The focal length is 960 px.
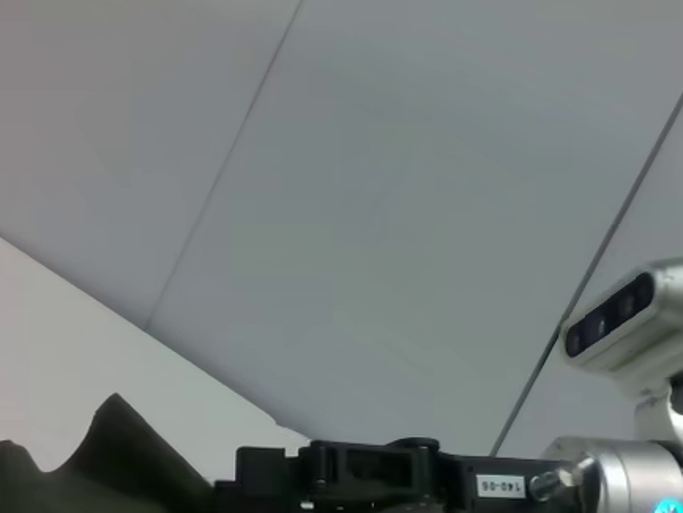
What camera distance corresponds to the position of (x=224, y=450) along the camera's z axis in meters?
0.730

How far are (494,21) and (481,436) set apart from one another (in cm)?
37.8

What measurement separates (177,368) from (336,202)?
0.222m

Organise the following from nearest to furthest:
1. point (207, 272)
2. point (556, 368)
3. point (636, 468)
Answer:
point (636, 468), point (556, 368), point (207, 272)

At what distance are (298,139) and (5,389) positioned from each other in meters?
0.430

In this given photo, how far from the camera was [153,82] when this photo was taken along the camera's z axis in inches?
40.89

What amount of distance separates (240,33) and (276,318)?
0.298 meters

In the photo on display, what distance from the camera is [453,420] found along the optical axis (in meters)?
0.860

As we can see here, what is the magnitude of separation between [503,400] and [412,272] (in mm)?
145

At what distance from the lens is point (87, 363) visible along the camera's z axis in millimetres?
780

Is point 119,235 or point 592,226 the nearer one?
point 592,226

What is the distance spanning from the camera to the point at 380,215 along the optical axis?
916 millimetres

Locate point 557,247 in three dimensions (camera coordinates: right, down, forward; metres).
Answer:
(0.189, -0.008, 0.848)

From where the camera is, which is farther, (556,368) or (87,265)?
(87,265)

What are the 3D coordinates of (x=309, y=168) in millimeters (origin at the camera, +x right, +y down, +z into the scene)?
(-31, -87, 953)

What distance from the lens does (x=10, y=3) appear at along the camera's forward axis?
1.123 m

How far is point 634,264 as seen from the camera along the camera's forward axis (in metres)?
0.822

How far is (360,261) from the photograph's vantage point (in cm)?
91.7

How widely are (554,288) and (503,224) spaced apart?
0.073 meters

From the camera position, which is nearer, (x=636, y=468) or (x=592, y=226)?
(x=636, y=468)

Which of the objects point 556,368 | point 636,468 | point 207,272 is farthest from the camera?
point 207,272

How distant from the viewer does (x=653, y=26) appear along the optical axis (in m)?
0.844

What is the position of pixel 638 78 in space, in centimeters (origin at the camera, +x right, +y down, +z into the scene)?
(25.3, -15.2, 84.3)
